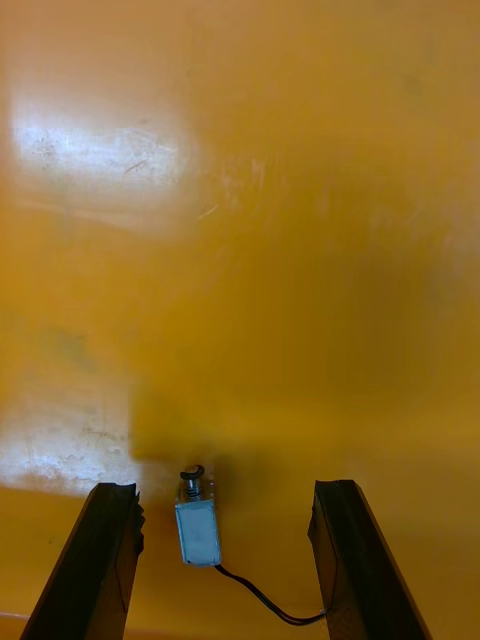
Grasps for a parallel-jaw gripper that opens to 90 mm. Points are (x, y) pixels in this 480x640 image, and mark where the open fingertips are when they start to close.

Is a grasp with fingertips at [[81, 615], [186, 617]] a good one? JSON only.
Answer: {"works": false, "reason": "misses"}

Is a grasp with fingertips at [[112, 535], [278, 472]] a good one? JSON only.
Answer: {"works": true}

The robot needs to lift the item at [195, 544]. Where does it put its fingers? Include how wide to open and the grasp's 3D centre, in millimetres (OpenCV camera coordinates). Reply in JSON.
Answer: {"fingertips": [[143, 509], [257, 504]], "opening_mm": 34, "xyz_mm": [-9, 58, 116]}

